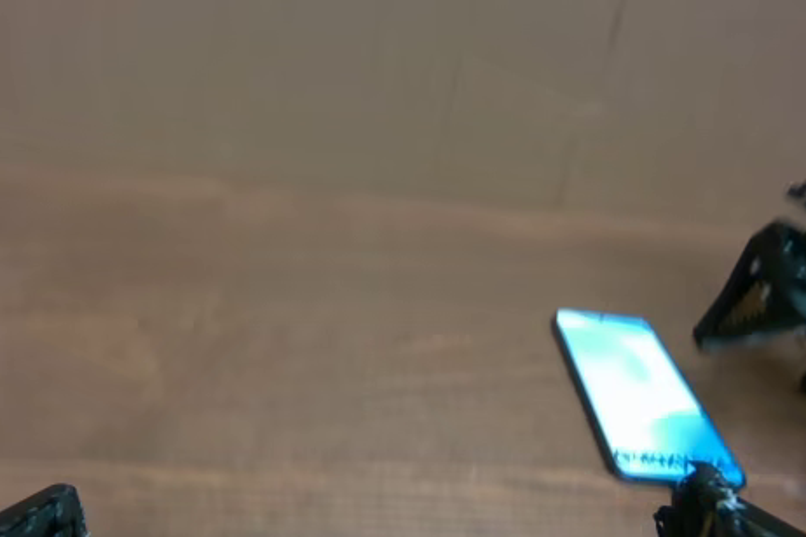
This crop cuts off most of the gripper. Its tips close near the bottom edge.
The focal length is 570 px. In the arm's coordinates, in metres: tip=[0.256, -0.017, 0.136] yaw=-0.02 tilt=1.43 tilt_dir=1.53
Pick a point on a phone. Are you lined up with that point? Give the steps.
Phone: pixel (653, 428)
Spot straight below the gripper: below the picture
Offset right in the picture ≈ 0.195 m
Offset up in the picture ≈ 0.180 m
Picture right, in the arm's axes = (cos(yaw), sin(yaw)) = (cos(-0.02), sin(-0.02)) = (1.000, -0.020)
Picture up, in the arm's axes = (-sin(yaw), cos(yaw)) = (0.020, 1.000)
Move = offset right · picture right + offset up · picture up = 0.195 · (1.000, -0.020) + 0.180 · (0.020, 1.000) = (0.199, 0.176) m
New position = tip + move = (0.256, -0.017) + (0.199, 0.176) = (0.455, 0.159) m
Length of the move = √(0.199² + 0.176²) = 0.266 m
Lined up (within 0.02 m)? 0.266 ≥ 0.02, so no
